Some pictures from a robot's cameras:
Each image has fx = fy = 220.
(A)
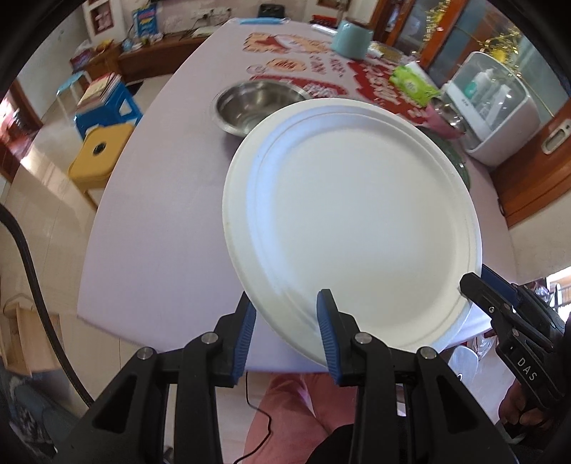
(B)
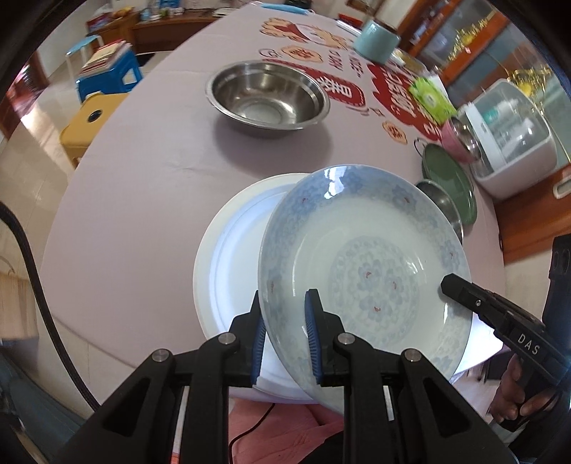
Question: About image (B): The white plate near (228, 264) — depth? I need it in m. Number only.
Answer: 0.195

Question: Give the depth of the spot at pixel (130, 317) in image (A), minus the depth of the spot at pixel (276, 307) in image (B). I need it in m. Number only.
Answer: 0.084

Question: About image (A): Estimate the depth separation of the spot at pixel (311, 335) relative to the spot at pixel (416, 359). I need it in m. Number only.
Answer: 0.049

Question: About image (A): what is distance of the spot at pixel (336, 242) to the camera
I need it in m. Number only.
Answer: 0.145

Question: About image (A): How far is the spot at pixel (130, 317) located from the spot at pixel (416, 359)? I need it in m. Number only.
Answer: 0.270

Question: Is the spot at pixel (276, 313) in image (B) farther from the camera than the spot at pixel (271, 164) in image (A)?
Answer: no

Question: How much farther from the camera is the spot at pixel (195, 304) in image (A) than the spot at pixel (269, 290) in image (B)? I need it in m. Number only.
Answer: 0.105

